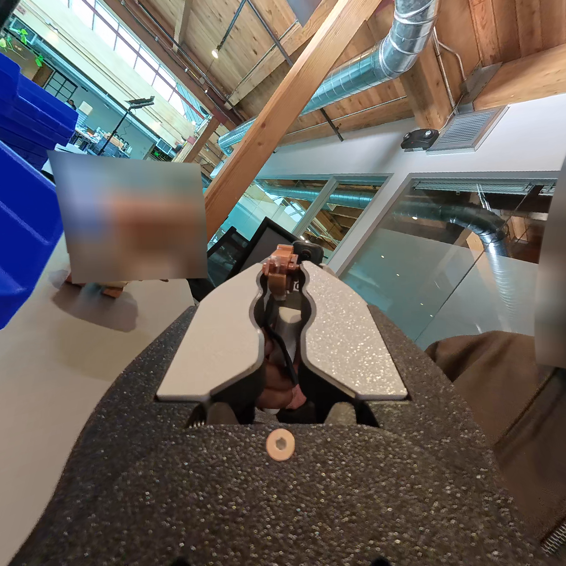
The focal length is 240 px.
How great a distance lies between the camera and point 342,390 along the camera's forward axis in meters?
0.064

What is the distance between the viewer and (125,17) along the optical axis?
4.128 m

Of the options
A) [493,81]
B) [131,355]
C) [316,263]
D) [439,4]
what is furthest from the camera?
[493,81]

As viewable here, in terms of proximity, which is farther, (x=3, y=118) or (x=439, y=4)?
(x=439, y=4)

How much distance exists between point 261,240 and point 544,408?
731mm

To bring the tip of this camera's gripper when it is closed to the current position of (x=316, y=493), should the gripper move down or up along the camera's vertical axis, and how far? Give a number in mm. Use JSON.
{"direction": "down", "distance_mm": 48}

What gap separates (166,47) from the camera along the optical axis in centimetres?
443.2

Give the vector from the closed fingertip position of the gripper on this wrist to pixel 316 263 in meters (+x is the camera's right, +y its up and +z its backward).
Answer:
(0.044, 0.015, -0.159)

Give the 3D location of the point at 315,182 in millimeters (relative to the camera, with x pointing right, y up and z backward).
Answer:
(637, 1957, -4643)

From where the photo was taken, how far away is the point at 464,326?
56.41 inches

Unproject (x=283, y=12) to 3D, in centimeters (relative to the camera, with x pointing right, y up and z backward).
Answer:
(0.9, 325.0, -285.3)

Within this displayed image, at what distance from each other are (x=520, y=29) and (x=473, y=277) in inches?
76.27

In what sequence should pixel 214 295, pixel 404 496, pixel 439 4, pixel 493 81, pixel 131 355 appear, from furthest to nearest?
pixel 493 81 → pixel 439 4 → pixel 131 355 → pixel 214 295 → pixel 404 496

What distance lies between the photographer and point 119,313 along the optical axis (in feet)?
0.828

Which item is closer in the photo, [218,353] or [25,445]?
[218,353]

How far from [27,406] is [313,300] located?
0.164 m

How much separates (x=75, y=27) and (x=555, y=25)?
22.401ft

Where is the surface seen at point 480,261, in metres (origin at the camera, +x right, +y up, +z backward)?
(1.294, 0.142, -1.560)

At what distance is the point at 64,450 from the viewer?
122mm

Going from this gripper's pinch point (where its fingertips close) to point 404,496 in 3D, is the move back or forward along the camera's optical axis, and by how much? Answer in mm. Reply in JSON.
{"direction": "back", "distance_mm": 102}

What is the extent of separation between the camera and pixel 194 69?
4.749m

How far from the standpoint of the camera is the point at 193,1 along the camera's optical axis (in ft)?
11.642

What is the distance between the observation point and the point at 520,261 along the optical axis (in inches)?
55.55

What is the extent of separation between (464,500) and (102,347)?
0.240 meters

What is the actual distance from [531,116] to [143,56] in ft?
21.637

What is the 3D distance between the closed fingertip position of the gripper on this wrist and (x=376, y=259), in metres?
2.181
